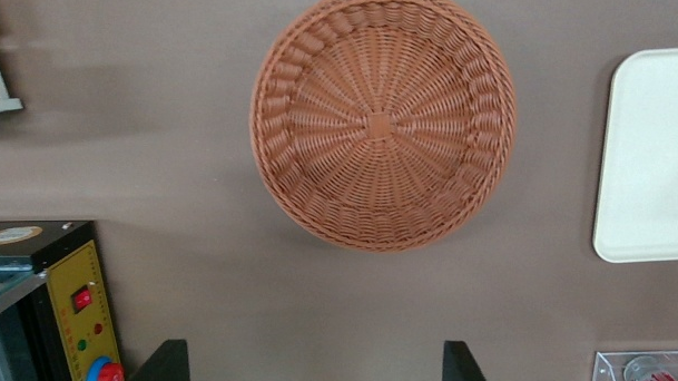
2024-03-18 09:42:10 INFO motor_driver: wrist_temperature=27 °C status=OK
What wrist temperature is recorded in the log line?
27 °C
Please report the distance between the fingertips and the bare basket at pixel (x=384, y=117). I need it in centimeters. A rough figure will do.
39
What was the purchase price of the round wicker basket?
The photo cannot show its price.
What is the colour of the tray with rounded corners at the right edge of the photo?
The tray is white.
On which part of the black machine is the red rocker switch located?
The red rocker switch is on the machine's yellow panel.
